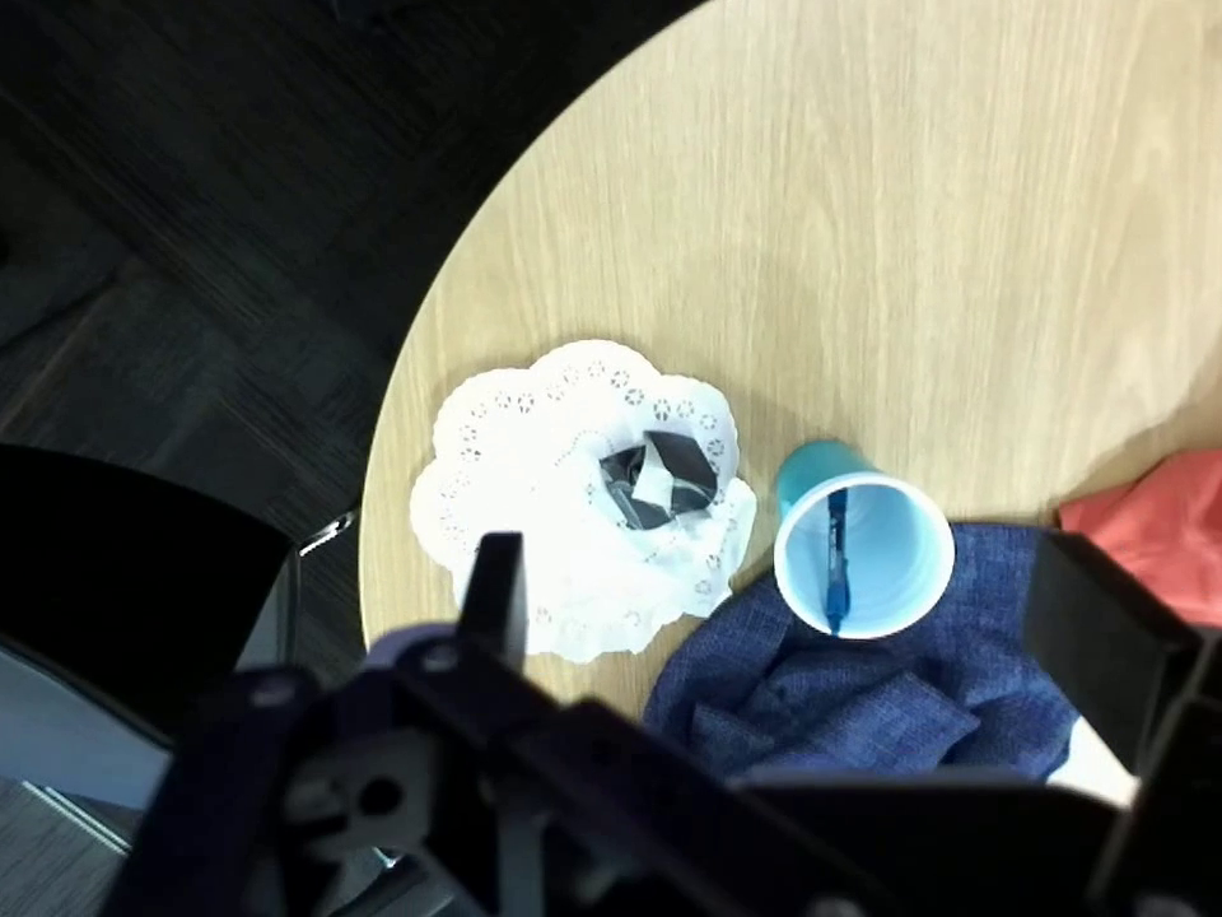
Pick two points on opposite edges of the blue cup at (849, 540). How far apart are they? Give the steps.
Physical span ~ 9.4 cm
Endpoints: (775, 540), (951, 540)
Apparent span = 951 - 775 = 176 px
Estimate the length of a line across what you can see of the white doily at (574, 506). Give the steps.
Physical span ~ 21.9 cm
Endpoints: (431, 555), (737, 452)
Apparent span = sqrt((737 - 431)**2 + (555 - 452)**2) = 323 px
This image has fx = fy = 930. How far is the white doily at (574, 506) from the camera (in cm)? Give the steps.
Depth = focal length * physical span / apparent span = 930 * 21.9 / 323 = 63.1 cm
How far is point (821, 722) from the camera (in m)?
0.612
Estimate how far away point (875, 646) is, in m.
0.660
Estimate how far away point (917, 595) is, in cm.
52.2
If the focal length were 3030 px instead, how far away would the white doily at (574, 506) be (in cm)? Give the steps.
Depth = focal length * physical span / apparent span = 3030 * 21.9 / 323 = 205.4 cm
